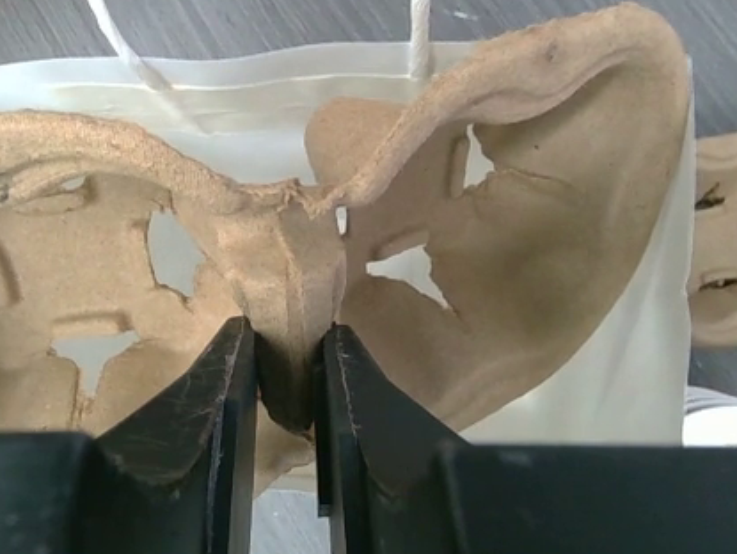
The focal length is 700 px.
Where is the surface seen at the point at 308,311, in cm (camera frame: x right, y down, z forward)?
(-1.1, 0.6, 12.9)

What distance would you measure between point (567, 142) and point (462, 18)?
309 mm

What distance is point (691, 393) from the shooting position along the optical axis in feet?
1.014

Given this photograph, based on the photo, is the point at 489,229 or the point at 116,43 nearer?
the point at 489,229

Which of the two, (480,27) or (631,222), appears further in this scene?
(480,27)

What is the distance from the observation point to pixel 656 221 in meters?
0.175

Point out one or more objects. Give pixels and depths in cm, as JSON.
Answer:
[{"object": "empty brown pulp cup carrier", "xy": [517, 221], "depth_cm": 18.6}]

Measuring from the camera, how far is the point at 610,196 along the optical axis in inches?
6.92

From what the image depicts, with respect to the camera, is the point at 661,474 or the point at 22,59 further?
the point at 22,59

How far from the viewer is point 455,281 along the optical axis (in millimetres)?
193

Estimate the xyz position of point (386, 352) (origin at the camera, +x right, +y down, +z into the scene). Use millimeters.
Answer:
(4, 19, 181)

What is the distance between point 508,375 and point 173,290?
3.67 inches

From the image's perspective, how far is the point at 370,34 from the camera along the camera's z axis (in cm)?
44.8

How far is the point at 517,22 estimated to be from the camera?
44.0cm

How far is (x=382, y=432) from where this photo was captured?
0.085 m

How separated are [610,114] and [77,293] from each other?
12.9cm

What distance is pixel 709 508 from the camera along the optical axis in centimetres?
3.4

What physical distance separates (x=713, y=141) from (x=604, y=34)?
0.859 feet
